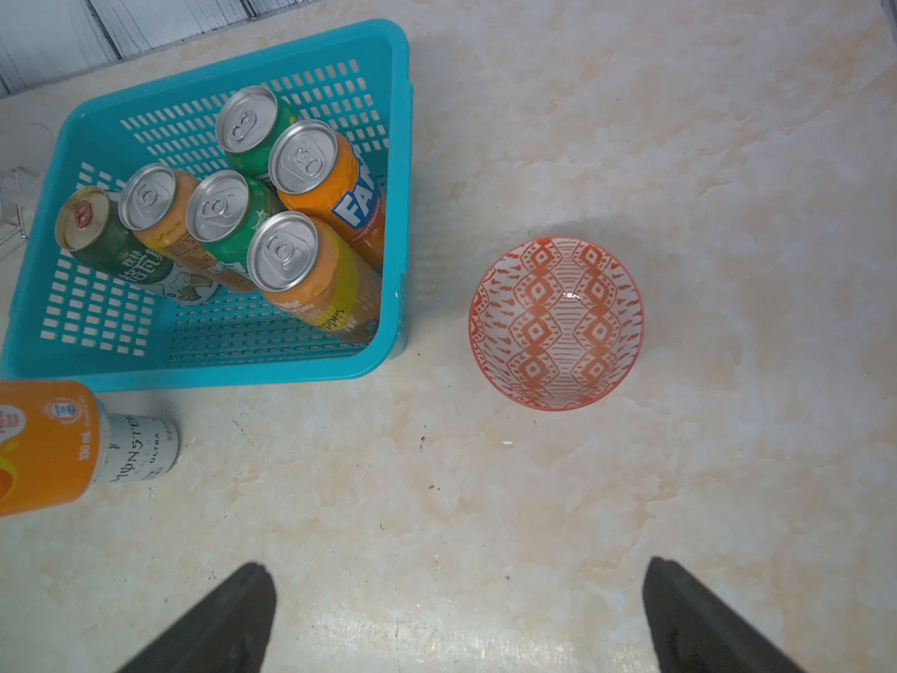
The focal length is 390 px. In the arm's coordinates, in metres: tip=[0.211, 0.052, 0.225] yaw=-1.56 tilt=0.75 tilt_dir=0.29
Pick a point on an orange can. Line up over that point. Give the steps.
Orange can: at (322, 178)
Where the gripper would land: (533, 489)
Offset right in the image: about -0.123 m
Offset up in the image: about 0.189 m
Image right, in the arm's axes = (cos(yaw), sin(yaw)) = (cos(-1.56), sin(-1.56)) = (0.011, -1.000)
Image up, in the arm's axes = (-sin(yaw), cos(yaw)) = (1.000, 0.011)
Move = offset right * image right + offset up * image up = -0.123 * (0.011, -1.000) + 0.189 * (1.000, 0.011) = (0.188, 0.125) m
New position = tip + move = (0.211, 0.052) + (0.188, 0.125) = (0.399, 0.177) m
Distance to move = sqrt(0.188^2 + 0.125^2) = 0.226 m
Lined up before the move (within 0.02 m)? 0.226 >= 0.02, so no
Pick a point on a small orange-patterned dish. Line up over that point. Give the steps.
Small orange-patterned dish: at (555, 316)
Where the gripper would land: (533, 489)
Offset right in the image: about 0.022 m
Offset up in the image: about 0.122 m
Image right, in the arm's axes = (cos(yaw), sin(yaw)) = (cos(-1.56), sin(-1.56)) = (0.011, -1.000)
Image up, in the arm's axes = (-sin(yaw), cos(yaw)) = (1.000, 0.011)
Move = offset right * image right + offset up * image up = 0.022 * (0.011, -1.000) + 0.122 * (1.000, 0.011) = (0.122, -0.021) m
New position = tip + move = (0.211, 0.052) + (0.122, -0.021) = (0.333, 0.031) m
Distance to move = sqrt(0.122^2 + (-0.021)^2) = 0.124 m
Lined up before the move (within 0.02 m)? 0.124 >= 0.02, so no
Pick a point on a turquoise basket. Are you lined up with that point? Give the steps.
Turquoise basket: at (92, 331)
Where the gripper would land: (533, 489)
Offset right in the image: about -0.396 m
Offset up in the image: about 0.124 m
Image right, in the arm's axes = (cos(yaw), sin(yaw)) = (cos(-1.56), sin(-1.56)) = (0.011, -1.000)
Image up, in the arm's axes = (-sin(yaw), cos(yaw)) = (1.000, 0.011)
Move = offset right * image right + offset up * image up = -0.396 * (0.011, -1.000) + 0.124 * (1.000, 0.011) = (0.120, 0.397) m
New position = tip + move = (0.211, 0.052) + (0.120, 0.397) = (0.331, 0.449) m
Distance to move = sqrt(0.120^2 + 0.397^2) = 0.415 m
Lined up (within 0.02 m)? 0.415 >= 0.02, so no
